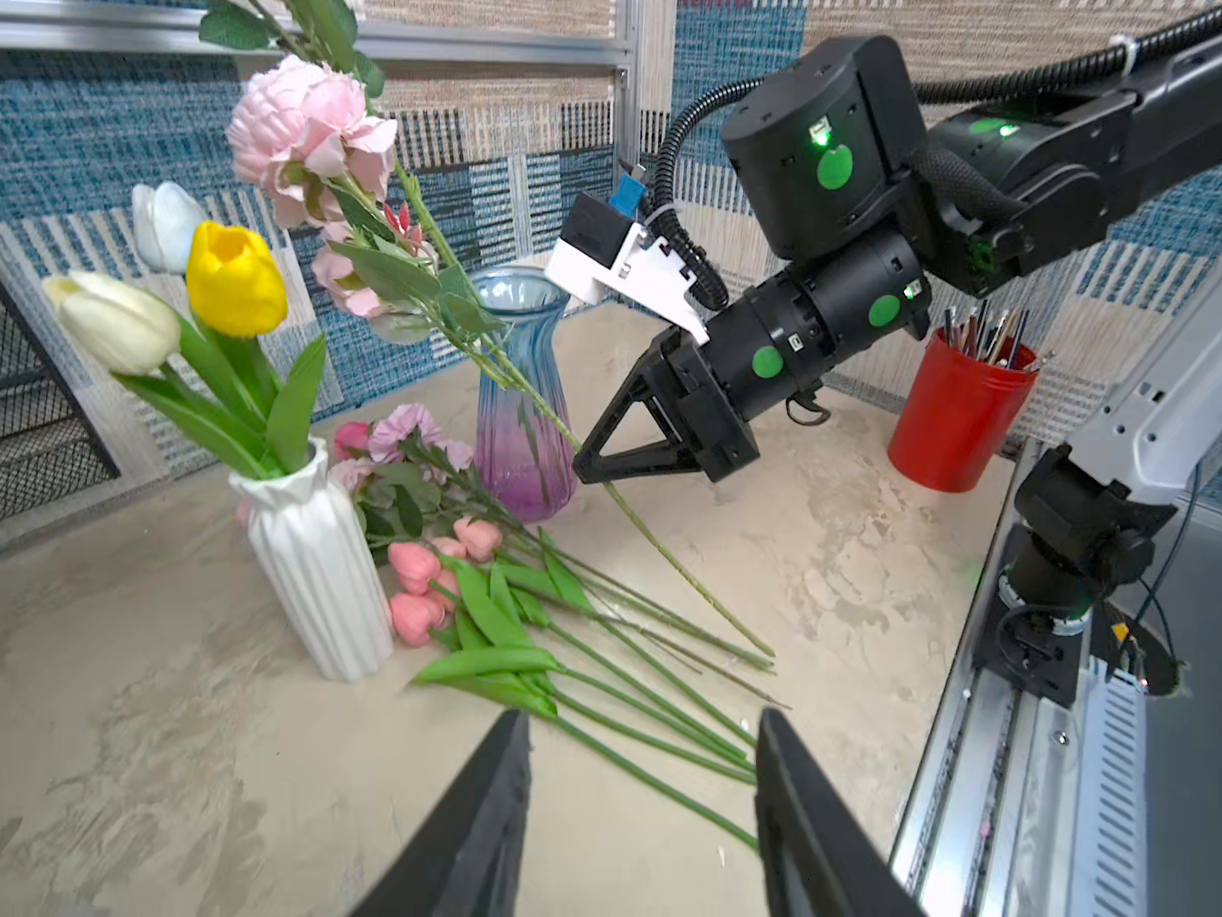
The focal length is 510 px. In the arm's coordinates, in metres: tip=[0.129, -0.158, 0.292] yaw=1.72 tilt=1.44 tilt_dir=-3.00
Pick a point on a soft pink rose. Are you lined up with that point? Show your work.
Soft pink rose: pixel (306, 135)
Spot straight below the gripper: below the picture
Offset right in the picture ≈ -0.154 m
Offset up in the picture ≈ 0.214 m
Picture right, in the arm's axes = (cos(yaw), sin(yaw)) = (cos(1.72), sin(1.72)) = (-0.149, 0.989)
Picture up, in the arm's axes = (-sin(yaw), cos(yaw)) = (-0.989, -0.149)
Move = offset right · picture right + offset up · picture up = -0.154 · (-0.149, 0.989) + 0.214 · (-0.989, -0.149) = (-0.189, -0.184) m
Goal = tip + move = (0.129, -0.158) + (-0.189, -0.184) = (-0.060, -0.342) m
Distance to move = √((-0.189)² + (-0.184)²) = 0.264 m
Lined up (within 0.02 m)? 0.264 ≥ 0.02, so no
